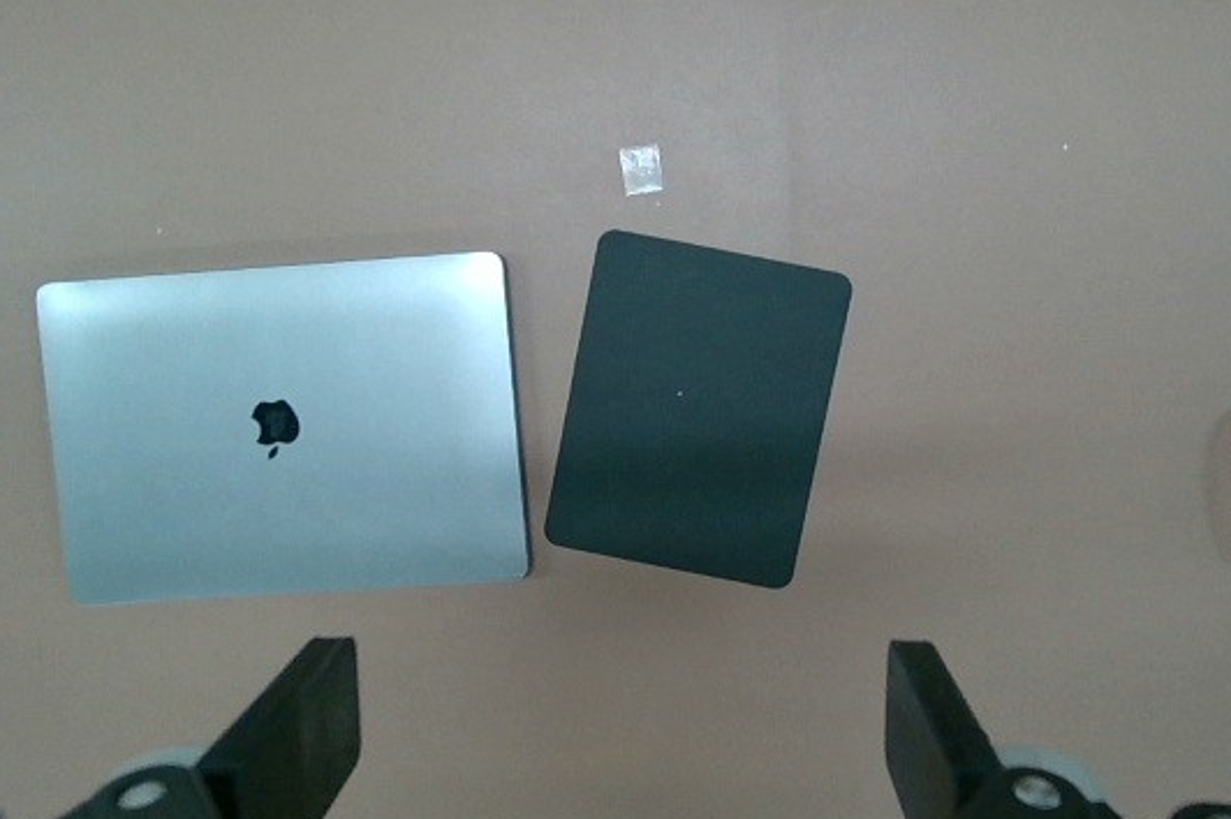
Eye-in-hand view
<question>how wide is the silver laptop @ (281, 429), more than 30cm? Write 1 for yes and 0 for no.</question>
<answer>0</answer>
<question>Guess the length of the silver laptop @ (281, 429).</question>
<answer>The estimated length of the silver laptop @ (281, 429) is 30.2cm.</answer>
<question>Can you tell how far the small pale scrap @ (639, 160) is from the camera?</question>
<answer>The depth at the small pale scrap @ (639, 160) is 56.2cm.</answer>
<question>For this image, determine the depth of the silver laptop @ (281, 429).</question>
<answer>Relative to the camera, the silver laptop @ (281, 429) sits at a depth of 56.8cm.</answer>
